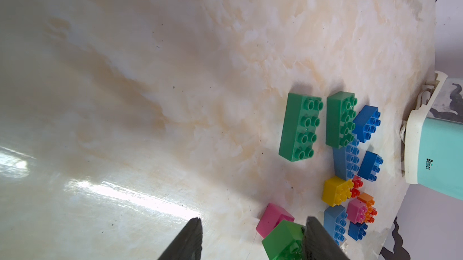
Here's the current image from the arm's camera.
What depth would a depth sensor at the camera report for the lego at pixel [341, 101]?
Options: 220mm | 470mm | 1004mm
220mm

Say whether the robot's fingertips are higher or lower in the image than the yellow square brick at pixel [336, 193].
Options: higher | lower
lower

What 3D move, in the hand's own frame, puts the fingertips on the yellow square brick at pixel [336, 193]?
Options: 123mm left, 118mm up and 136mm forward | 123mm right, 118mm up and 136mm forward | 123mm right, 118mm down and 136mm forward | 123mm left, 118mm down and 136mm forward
123mm right, 118mm down and 136mm forward

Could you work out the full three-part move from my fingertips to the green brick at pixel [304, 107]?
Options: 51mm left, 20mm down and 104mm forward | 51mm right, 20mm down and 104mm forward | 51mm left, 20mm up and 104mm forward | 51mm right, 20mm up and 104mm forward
51mm right, 20mm up and 104mm forward

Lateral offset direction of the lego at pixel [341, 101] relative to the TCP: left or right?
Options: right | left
right

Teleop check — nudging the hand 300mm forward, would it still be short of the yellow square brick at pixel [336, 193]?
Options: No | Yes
No

